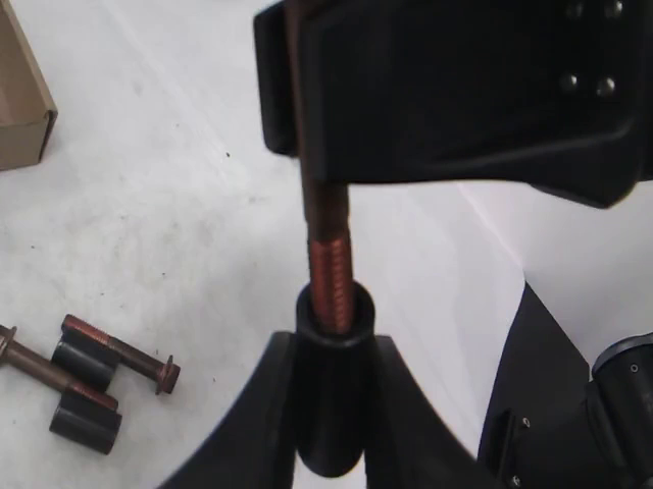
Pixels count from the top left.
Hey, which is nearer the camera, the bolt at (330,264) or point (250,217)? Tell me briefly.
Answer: The bolt at (330,264).
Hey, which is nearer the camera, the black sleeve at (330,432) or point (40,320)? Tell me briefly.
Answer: The black sleeve at (330,432).
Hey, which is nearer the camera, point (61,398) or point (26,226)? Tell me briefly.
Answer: Point (61,398).
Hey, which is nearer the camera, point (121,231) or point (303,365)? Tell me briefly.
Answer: Point (303,365).
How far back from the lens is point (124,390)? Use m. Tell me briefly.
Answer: Somewhere near 0.251 m.
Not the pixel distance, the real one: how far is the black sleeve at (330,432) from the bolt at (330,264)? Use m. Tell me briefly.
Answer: Best guess: 0.036 m.
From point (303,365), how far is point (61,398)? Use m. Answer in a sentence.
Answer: I get 0.177 m.
